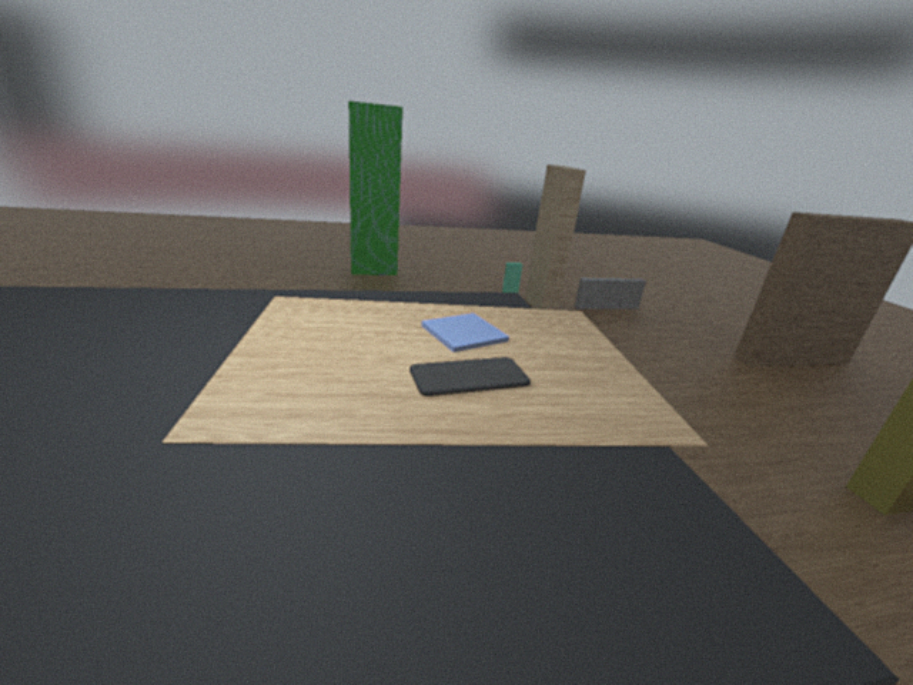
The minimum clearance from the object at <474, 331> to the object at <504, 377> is 1.4 inches.
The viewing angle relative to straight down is 65 degrees.
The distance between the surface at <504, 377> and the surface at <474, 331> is 5.7 inches.
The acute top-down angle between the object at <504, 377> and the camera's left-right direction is 18 degrees.
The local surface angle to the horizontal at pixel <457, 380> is 0 degrees.
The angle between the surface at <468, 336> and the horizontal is 1 degree.
